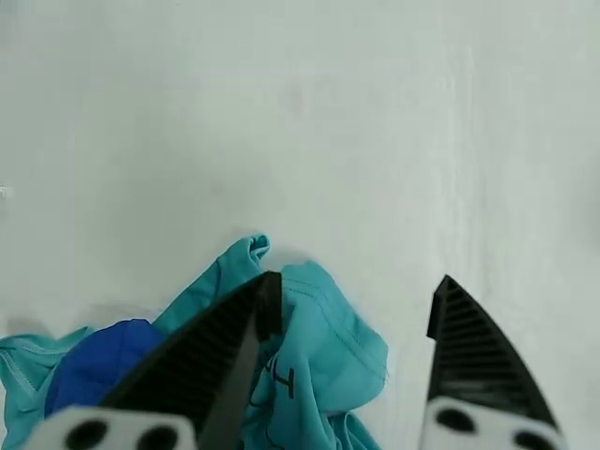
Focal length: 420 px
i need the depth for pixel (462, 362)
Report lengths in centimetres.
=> About 9.0 centimetres.
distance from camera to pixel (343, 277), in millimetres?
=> About 276 millimetres.
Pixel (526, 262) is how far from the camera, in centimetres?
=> About 24.5 centimetres.
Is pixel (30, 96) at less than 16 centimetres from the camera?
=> No.
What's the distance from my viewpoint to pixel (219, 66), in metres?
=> About 0.319 metres.
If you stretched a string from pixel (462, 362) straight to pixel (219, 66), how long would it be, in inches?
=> About 11.4 inches.
